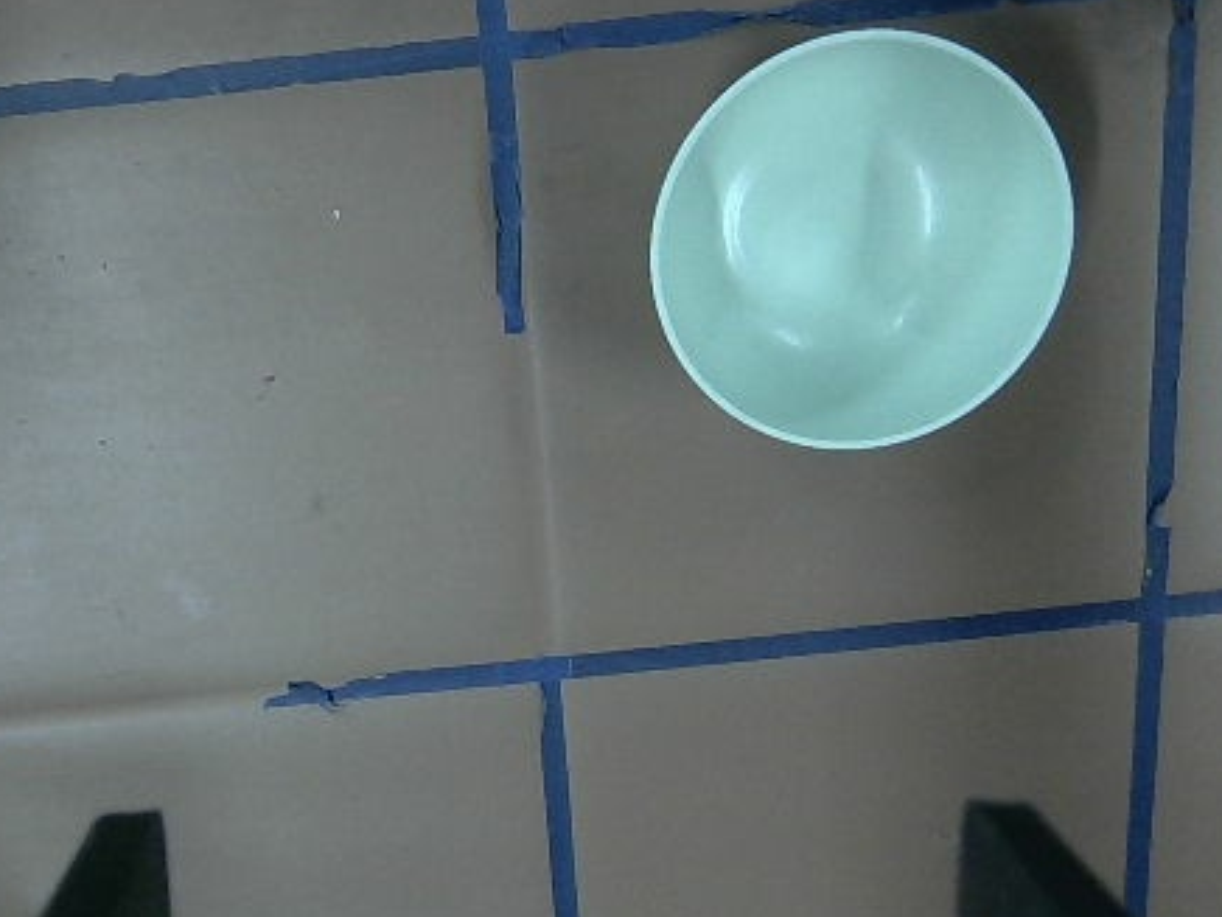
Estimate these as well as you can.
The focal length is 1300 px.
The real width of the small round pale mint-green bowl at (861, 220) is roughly 5.3 inches.
